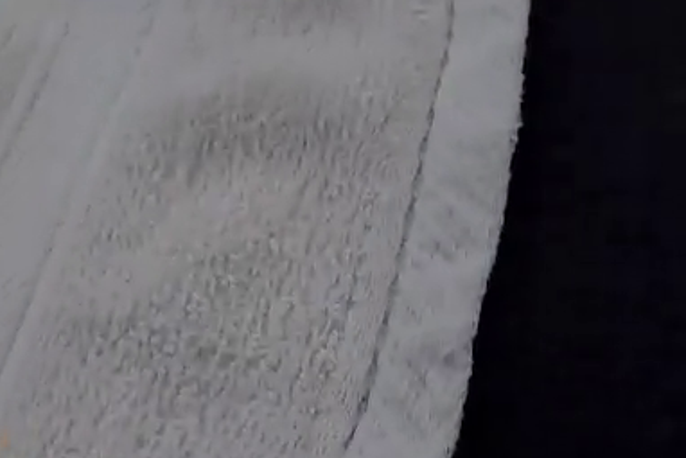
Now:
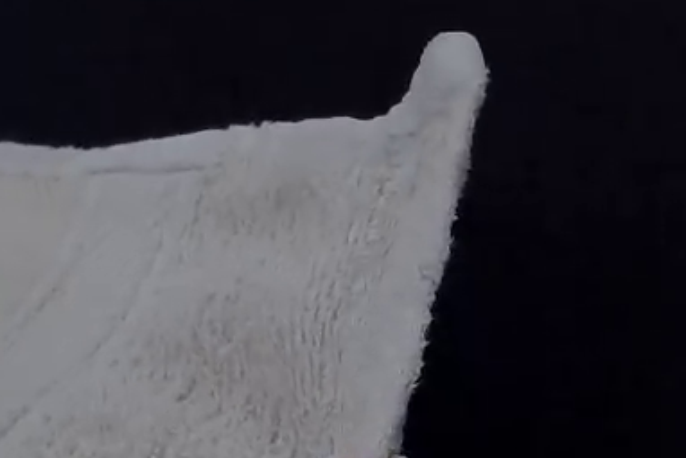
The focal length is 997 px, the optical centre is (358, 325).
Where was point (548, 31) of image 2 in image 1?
out of view
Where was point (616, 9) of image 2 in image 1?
out of view
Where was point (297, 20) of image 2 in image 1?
out of view
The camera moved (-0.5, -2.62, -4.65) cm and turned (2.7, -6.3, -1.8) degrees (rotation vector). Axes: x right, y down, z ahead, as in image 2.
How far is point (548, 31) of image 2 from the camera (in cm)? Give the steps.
In image 1: out of view, so can't triangulate
Depth ≈ 25.1 cm
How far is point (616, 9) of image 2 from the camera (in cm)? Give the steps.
In image 1: out of view, so can't triangulate
Depth ≈ 25.0 cm
